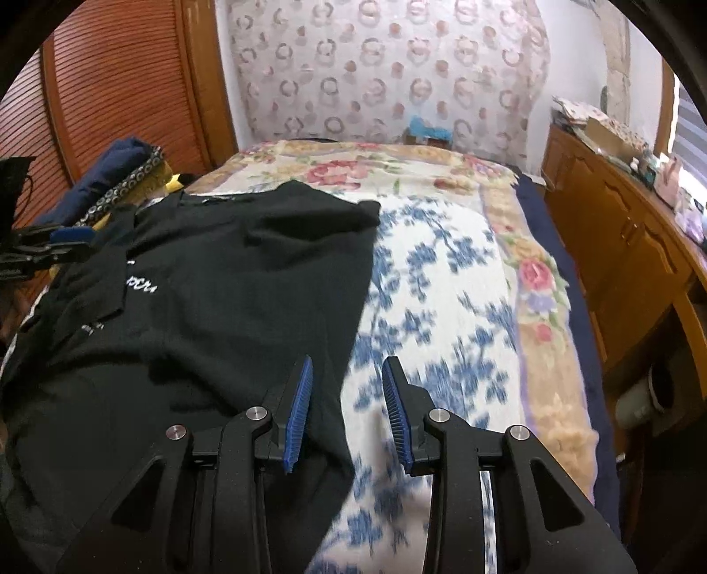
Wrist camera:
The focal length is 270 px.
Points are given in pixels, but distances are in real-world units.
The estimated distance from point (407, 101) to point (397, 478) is 6.6 feet.
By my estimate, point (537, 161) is 4.7 feet from the camera.
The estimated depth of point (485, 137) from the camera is 4.8 feet.
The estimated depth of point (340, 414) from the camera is 0.4 feet.
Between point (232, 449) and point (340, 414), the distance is 0.3 feet.
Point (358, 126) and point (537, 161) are 4.4 feet apart.
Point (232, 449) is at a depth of 0.2 feet.
